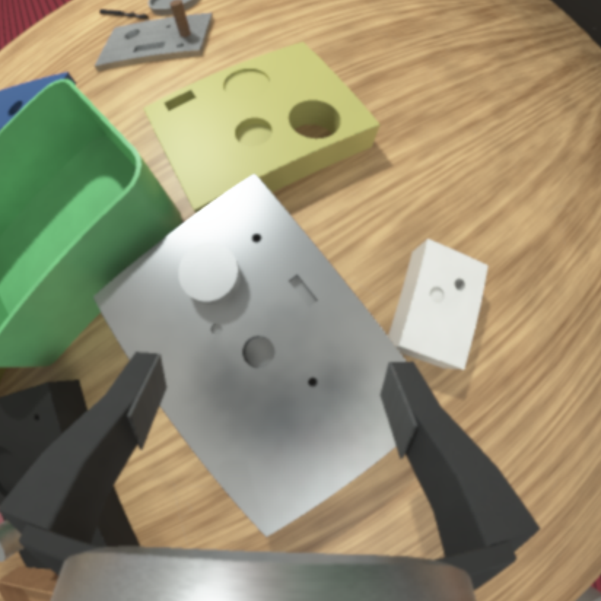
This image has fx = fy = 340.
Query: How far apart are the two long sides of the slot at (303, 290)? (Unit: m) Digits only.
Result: 0.006
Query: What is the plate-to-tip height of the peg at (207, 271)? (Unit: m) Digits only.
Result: 0.013
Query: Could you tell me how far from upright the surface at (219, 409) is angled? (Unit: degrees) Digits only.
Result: 90
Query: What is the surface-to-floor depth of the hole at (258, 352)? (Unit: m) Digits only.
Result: 0.015
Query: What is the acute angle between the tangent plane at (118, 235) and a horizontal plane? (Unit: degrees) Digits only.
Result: 90
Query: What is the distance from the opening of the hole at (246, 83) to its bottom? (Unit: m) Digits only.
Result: 0.003
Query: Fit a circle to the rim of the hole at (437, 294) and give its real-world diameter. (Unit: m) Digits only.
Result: 0.011
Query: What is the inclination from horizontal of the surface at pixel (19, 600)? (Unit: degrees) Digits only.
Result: 89
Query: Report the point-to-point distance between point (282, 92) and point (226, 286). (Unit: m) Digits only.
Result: 0.165
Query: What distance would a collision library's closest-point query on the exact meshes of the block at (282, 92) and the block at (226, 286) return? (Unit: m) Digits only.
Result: 0.007
